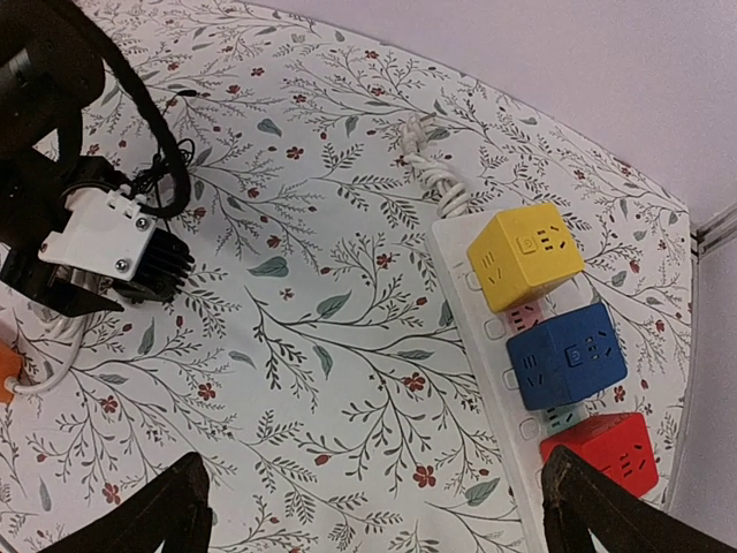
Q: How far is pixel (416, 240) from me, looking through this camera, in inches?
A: 13.8 inches or so.
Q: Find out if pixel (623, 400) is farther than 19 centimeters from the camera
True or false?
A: true
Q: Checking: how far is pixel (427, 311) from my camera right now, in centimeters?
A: Maybe 32.5 centimeters.
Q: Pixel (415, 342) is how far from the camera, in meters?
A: Roughly 0.313 meters.
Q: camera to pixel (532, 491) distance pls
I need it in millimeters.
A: Somewhere near 247 millimeters.
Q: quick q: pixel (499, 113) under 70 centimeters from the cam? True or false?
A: true
